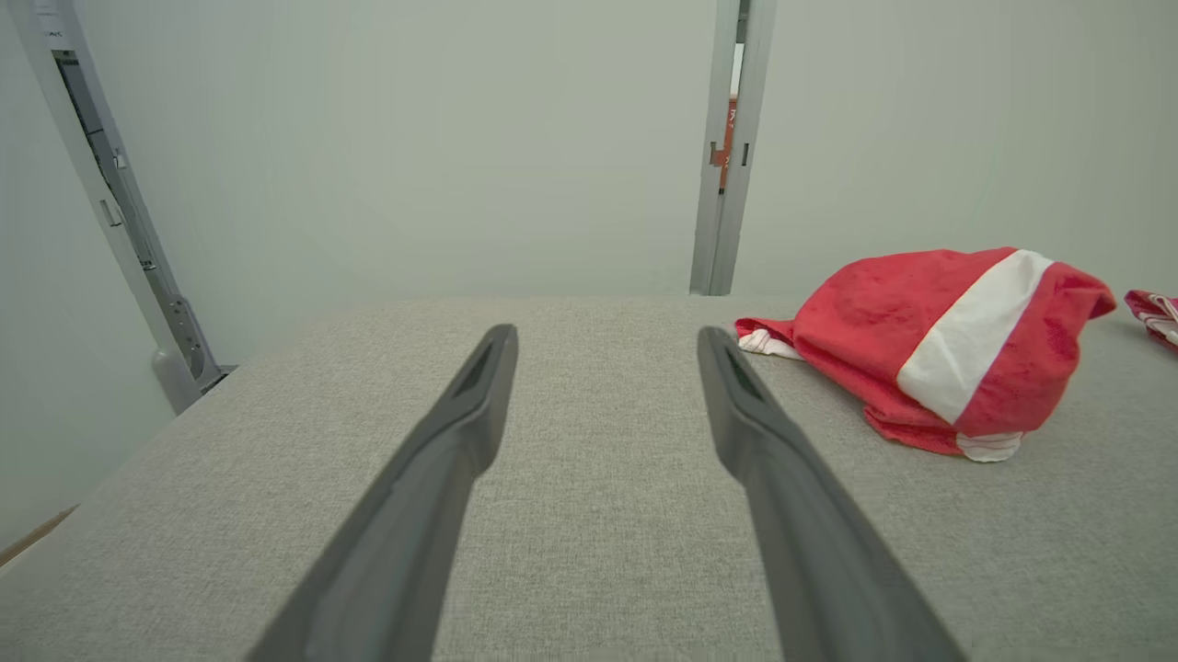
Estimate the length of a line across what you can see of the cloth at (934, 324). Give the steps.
Actual span ≈ 16.6 cm
Edge pixels: (841, 269), (1060, 399)
Span in the image = √((1060 − 841)² + (399 − 269)²) = 255 px
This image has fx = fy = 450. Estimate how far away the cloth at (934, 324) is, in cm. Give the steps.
Depth = focal length × actual span / span in the image = 450 × 16.6 / 255 = 29.3 cm
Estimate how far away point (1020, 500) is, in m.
0.246
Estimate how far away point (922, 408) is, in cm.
28.0
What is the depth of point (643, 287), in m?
0.826
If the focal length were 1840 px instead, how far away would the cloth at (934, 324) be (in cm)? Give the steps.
Depth = focal length × actual span / span in the image = 1840 × 16.6 / 255 = 119.8 cm
